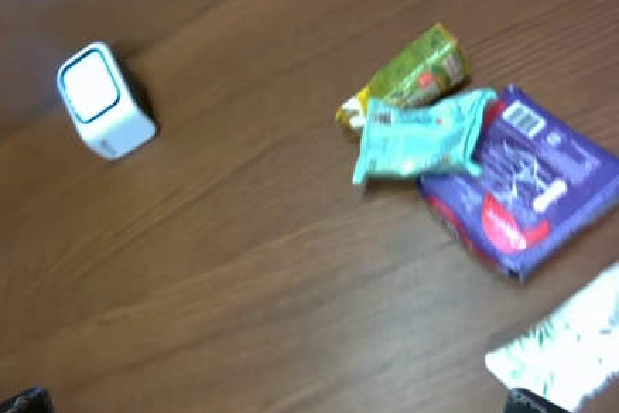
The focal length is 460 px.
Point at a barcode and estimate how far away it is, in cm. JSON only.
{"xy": [520, 116], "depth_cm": 39.6}
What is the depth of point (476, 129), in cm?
38.3
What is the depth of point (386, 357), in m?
0.442
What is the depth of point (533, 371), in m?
0.377
